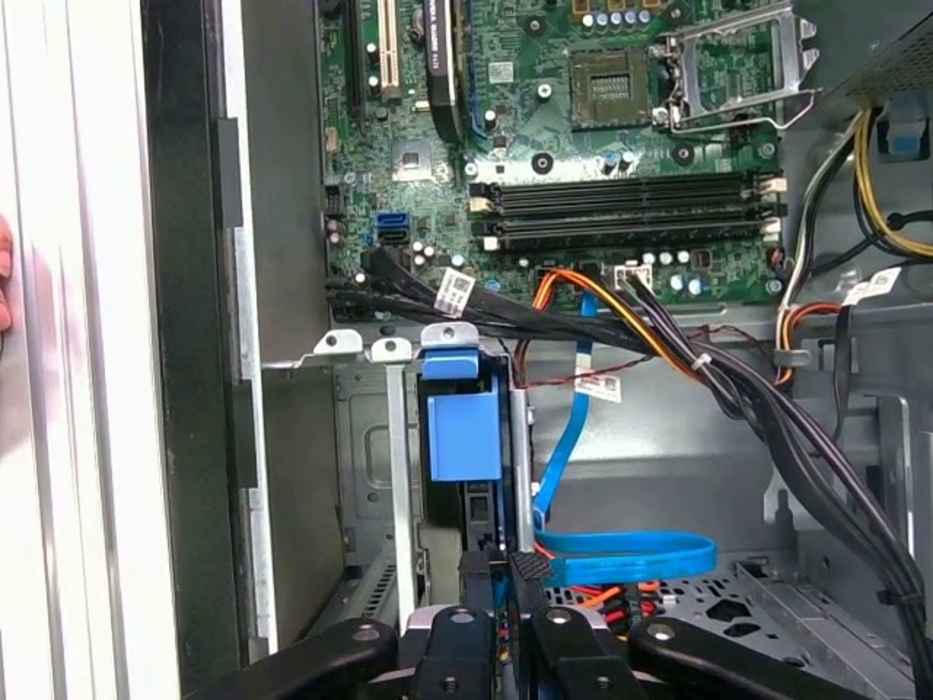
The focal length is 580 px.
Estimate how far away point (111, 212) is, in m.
0.350
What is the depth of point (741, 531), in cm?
32.5
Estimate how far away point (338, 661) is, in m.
0.098
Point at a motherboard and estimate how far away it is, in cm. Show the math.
Pixel: (506, 145)
Edges: (325, 152), (779, 152)
Size in the image = 779 - 325 = 454 px
Real size ≈ 24.3 cm
Depth = focal length · real size / size in the image = 580 · 24.3 / 454 = 31.0 cm
